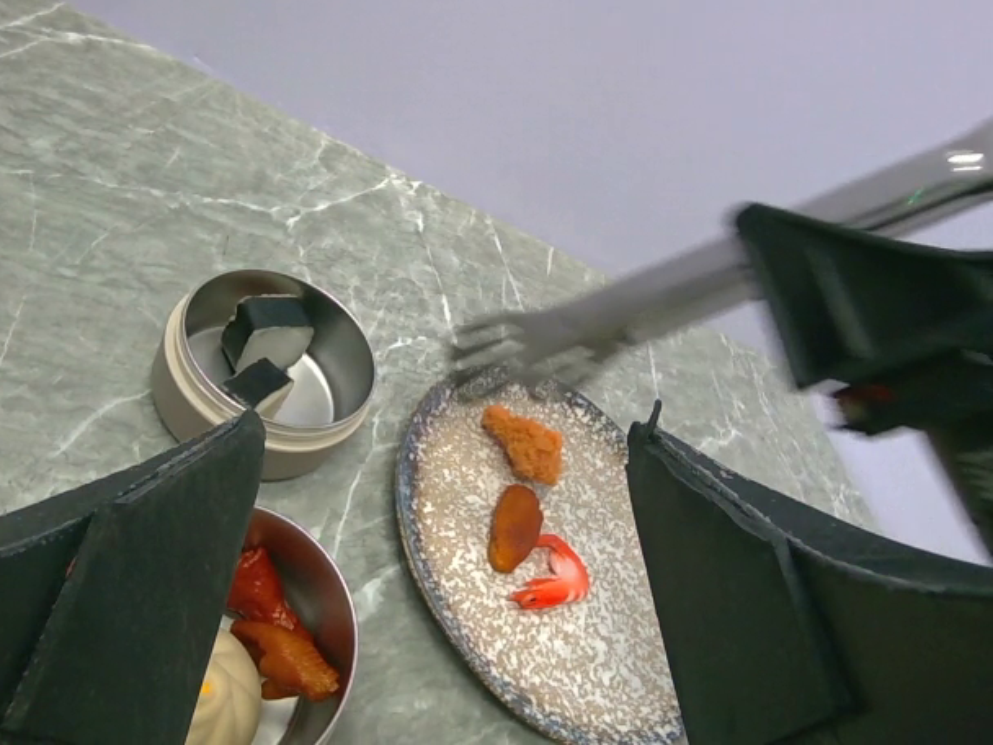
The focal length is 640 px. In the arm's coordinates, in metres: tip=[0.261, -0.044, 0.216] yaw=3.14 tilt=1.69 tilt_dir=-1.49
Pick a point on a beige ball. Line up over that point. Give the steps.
Beige ball: pixel (227, 695)
Spot straight below the gripper: (181, 701)
Gap right in the picture ≈ 0.008 m
Gap up in the picture ≈ -0.008 m
Picture right, in the arm's axes = (cos(yaw), sin(yaw)) = (cos(3.14), sin(3.14)) = (-1.000, 0.002)
Picture up, in the arm's axes = (-sin(yaw), cos(yaw)) = (-0.002, -1.000)
Move = gap right × picture right + gap up × picture up = 0.008 × (-1.000, 0.002) + (-0.008) × (-0.002, -1.000) = (-0.008, 0.008) m
Target = tip + move = (0.261, -0.044) + (-0.008, 0.008) = (0.253, -0.036) m
Distance to move = √((-0.008)² + 0.008²) = 0.011 m
Lined up to begin with (within 0.02 m)? 0.011 < 0.02, so yes
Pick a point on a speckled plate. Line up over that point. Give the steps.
Speckled plate: pixel (601, 678)
Spot straight below the gripper: (181, 701)
Gap right in the picture ≈ 0.234 m
Gap up in the picture ≈ 0.058 m
Picture right, in the arm's axes = (cos(yaw), sin(yaw)) = (cos(3.14), sin(3.14)) = (-1.000, 0.002)
Picture up, in the arm's axes = (-sin(yaw), cos(yaw)) = (-0.002, -1.000)
Move = gap right × picture right + gap up × picture up = 0.234 × (-1.000, 0.002) + 0.058 × (-0.002, -1.000) = (-0.234, -0.058) m
Target = tip + move = (0.261, -0.044) + (-0.234, -0.058) = (0.027, -0.102) m
Distance to move = √((-0.234)² + (-0.058)²) = 0.241 m
Lined up to begin with (within 0.02 m)? 0.241 ≥ 0.02, so no
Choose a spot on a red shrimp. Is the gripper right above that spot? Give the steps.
Red shrimp: pixel (561, 572)
Spot straight below the gripper: (181, 701)
Gap right in the picture ≈ 0.201 m
Gap up in the picture ≈ 0.114 m
Picture right, in the arm's axes = (cos(yaw), sin(yaw)) = (cos(3.14), sin(3.14)) = (-1.000, 0.002)
Picture up, in the arm's axes = (-sin(yaw), cos(yaw)) = (-0.002, -1.000)
Move = gap right × picture right + gap up × picture up = 0.201 × (-1.000, 0.002) + 0.114 × (-0.002, -1.000) = (-0.201, -0.114) m
Target = tip + move = (0.261, -0.044) + (-0.201, -0.114) = (0.060, -0.158) m
Distance to move = √((-0.201)² + (-0.114)²) = 0.231 m
Lined up (within 0.02 m)? 0.231 ≥ 0.02, so no
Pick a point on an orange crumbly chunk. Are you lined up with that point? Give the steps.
Orange crumbly chunk: pixel (523, 443)
Spot straight below the gripper: (181, 701)
Gap right in the picture ≈ 0.165 m
Gap up in the picture ≈ 0.195 m
Picture right, in the arm's axes = (cos(yaw), sin(yaw)) = (cos(3.14), sin(3.14)) = (-1.000, 0.002)
Picture up, in the arm's axes = (-sin(yaw), cos(yaw)) = (-0.002, -1.000)
Move = gap right × picture right + gap up × picture up = 0.165 × (-1.000, 0.002) + 0.195 × (-0.002, -1.000) = (-0.165, -0.195) m
Target = tip + move = (0.261, -0.044) + (-0.165, -0.195) = (0.096, -0.239) m
Distance to move = √((-0.165)² + (-0.195)²) = 0.255 m
Lined up (within 0.02 m)? 0.255 ≥ 0.02, so no
